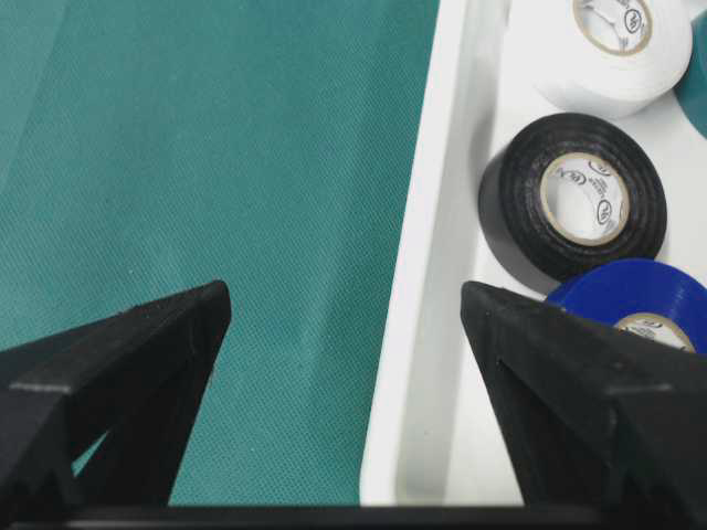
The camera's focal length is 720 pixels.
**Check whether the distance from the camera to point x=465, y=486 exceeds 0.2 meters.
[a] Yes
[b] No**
[a]

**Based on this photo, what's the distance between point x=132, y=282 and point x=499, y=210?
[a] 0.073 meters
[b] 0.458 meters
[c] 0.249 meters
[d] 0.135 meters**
[d]

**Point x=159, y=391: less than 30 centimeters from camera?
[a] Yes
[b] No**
[a]

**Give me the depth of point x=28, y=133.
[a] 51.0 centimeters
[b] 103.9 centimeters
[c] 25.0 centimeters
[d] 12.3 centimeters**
[c]

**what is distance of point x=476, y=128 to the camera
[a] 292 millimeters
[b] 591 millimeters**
[a]

